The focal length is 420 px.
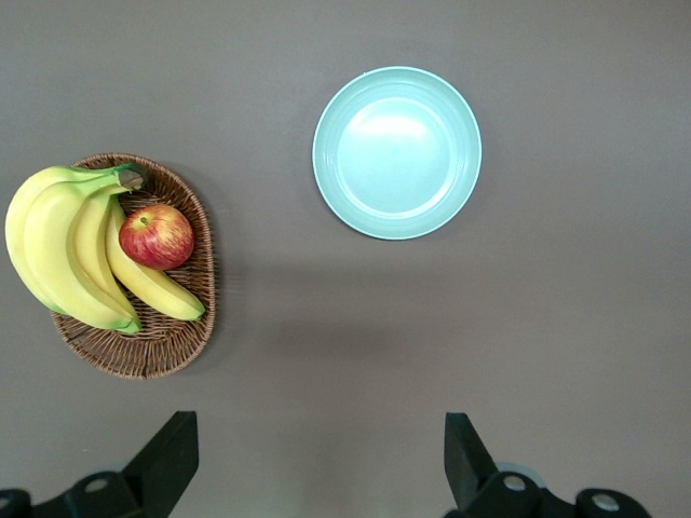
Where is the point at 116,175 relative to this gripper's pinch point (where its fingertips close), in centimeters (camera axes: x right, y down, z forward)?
(-23.0, -15.4, 26.5)

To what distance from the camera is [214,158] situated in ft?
1.67

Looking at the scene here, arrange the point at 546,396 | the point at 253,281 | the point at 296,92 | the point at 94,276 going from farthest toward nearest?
the point at 546,396
the point at 253,281
the point at 296,92
the point at 94,276

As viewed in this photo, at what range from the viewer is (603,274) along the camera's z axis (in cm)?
54.2

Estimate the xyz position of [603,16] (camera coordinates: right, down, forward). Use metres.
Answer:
(0.296, -0.288, 0.483)

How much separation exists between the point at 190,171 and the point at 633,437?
700mm

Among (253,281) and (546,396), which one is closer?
(253,281)

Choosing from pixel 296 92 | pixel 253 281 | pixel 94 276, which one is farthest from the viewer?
pixel 253 281

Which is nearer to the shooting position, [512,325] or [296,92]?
[296,92]

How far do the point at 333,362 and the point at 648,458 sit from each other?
0.47 metres

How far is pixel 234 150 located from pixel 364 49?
0.638 feet

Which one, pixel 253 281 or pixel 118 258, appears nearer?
pixel 118 258

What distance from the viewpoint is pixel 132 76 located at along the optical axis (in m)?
0.49

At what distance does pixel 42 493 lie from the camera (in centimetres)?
59.7

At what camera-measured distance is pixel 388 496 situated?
1.979ft

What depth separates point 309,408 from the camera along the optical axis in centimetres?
57.5

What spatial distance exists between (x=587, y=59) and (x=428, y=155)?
219 mm

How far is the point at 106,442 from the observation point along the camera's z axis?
583 mm

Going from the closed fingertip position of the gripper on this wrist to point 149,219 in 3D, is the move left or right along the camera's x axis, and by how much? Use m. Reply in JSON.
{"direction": "left", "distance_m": 0.209}

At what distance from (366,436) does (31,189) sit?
49.3 centimetres

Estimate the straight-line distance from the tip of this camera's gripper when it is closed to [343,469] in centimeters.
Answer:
48.8

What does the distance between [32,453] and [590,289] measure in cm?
79.7

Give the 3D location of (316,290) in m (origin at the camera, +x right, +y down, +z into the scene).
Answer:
(-0.041, 0.035, 0.542)

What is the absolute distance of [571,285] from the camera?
0.54 meters

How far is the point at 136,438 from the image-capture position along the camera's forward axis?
1.909ft

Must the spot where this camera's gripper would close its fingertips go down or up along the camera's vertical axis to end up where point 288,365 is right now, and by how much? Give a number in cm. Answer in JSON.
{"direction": "down", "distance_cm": 7.4}

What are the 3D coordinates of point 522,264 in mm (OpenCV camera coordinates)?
(223, 2, 538)
